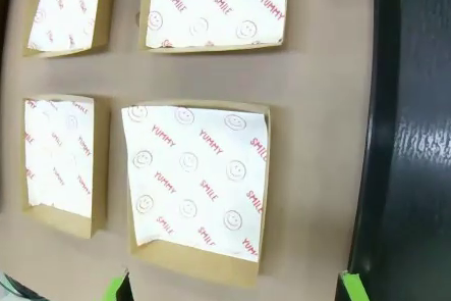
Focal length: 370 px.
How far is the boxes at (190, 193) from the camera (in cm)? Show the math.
Actual size ≈ 12.6 cm
Edge pixels: (128, 193), (267, 193)
Apparent size = 267 − 128 = 139 px
Distance from the camera = focal length × actual size / apparent size = 370 × 12.6 / 139 = 33.5 cm
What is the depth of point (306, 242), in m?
0.295
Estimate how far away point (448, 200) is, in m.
0.237
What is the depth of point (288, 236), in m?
0.301
